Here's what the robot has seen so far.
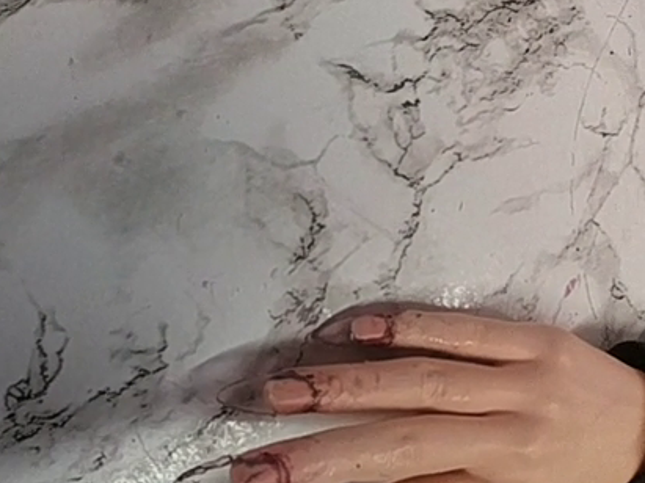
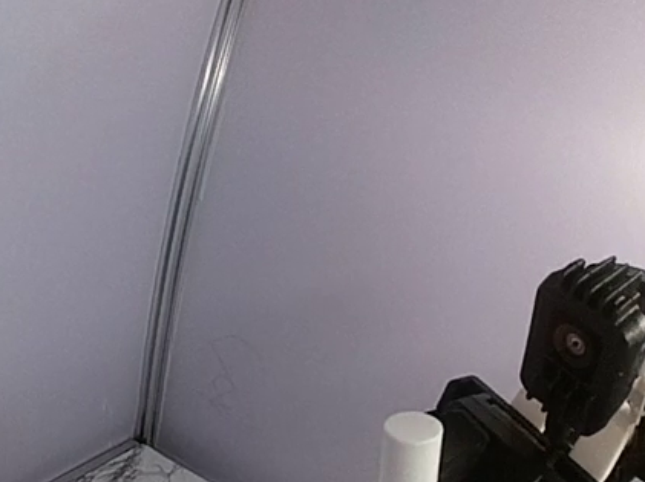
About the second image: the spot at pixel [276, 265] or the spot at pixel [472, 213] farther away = the spot at pixel [276, 265]
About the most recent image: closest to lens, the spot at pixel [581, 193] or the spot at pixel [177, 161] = the spot at pixel [581, 193]
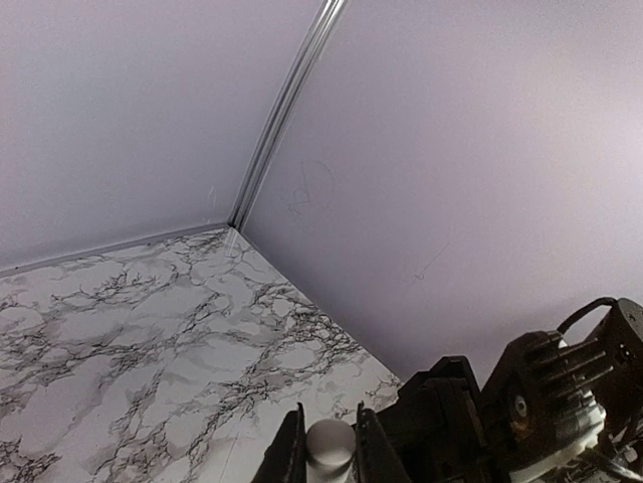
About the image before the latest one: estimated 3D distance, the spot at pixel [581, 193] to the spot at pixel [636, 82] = 0.169 m
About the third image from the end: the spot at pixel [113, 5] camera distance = 0.123 m
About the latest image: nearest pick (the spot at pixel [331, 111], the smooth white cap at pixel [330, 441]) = the smooth white cap at pixel [330, 441]
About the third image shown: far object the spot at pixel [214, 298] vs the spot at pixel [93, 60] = the spot at pixel [214, 298]
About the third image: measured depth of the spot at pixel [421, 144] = 0.588 m
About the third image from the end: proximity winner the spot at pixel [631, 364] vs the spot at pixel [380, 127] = the spot at pixel [380, 127]
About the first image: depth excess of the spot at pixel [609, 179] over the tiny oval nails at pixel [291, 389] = 0.073 m
